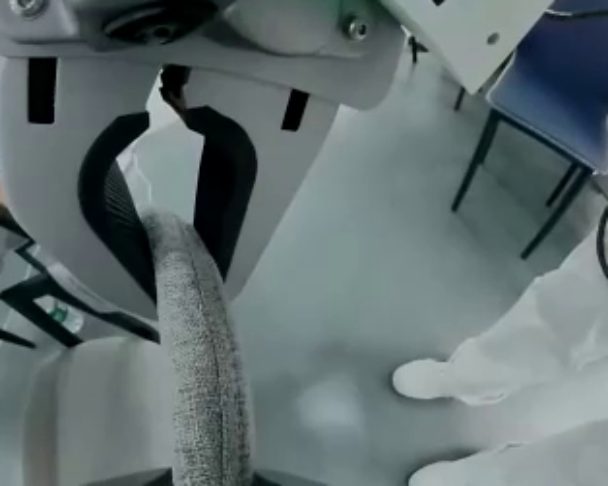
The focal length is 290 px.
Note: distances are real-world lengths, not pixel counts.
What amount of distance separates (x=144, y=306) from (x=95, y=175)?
0.057m

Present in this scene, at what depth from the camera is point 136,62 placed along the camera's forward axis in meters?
0.058

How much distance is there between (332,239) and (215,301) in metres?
1.013

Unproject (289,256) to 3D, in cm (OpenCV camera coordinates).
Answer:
(-5.0, 4.7, 106.2)

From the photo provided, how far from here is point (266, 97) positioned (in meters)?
0.079

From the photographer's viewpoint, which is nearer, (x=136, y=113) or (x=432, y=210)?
(x=136, y=113)

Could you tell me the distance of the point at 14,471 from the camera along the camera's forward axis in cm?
54.4

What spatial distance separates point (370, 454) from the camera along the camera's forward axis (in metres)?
0.689

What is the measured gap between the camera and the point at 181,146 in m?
1.539

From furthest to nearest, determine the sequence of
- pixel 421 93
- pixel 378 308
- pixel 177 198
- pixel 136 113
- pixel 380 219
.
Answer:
pixel 421 93 > pixel 177 198 > pixel 380 219 > pixel 378 308 > pixel 136 113

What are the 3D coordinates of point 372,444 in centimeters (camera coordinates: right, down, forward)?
(22.4, 53.0, 70.4)

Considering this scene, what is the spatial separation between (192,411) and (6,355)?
164.2 cm

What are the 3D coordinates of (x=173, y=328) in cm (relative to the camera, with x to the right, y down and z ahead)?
(-4.2, 2.7, 8.5)

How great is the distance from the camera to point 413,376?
30.69 inches

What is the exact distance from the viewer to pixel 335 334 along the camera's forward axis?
89.6 centimetres

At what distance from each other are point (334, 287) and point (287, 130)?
3.025 feet

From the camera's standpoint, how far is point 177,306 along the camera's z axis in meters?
0.090

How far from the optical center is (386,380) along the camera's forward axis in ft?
2.668

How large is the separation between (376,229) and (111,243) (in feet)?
3.581

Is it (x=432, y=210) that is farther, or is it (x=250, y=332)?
(x=432, y=210)

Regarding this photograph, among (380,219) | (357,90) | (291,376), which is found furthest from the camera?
(380,219)

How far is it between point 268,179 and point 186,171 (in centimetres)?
146.0
